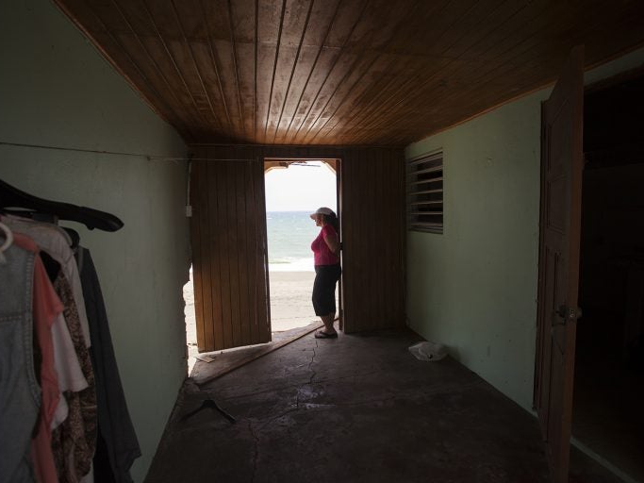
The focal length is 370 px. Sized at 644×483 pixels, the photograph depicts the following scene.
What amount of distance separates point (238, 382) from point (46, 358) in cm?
304

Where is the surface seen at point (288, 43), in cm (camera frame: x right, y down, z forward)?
(-17, -97, 183)

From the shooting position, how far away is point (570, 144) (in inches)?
68.8

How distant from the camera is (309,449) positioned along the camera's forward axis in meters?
2.58

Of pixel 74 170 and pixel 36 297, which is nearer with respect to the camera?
pixel 36 297

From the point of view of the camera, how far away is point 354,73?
2217 millimetres

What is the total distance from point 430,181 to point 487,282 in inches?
57.5

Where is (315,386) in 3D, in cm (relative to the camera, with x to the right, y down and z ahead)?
(-6, 135, 348)

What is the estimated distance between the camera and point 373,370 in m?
3.76

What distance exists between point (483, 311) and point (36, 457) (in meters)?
3.33

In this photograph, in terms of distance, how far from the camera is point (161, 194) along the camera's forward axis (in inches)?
118

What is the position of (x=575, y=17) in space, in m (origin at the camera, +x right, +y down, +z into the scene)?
(1.13, -1.00, 1.61)

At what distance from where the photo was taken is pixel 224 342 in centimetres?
447

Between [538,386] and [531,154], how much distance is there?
1723 millimetres

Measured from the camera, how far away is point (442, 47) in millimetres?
1887

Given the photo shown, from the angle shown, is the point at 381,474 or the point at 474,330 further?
the point at 474,330

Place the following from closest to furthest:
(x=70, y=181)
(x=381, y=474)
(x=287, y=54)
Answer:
1. (x=70, y=181)
2. (x=287, y=54)
3. (x=381, y=474)

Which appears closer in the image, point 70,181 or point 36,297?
point 36,297

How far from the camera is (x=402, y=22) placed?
1.63 m

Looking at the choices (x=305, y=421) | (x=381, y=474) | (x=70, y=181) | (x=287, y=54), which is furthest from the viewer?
(x=305, y=421)

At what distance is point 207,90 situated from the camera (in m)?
2.50

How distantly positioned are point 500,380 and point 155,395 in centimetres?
278

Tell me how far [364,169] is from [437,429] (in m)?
3.10
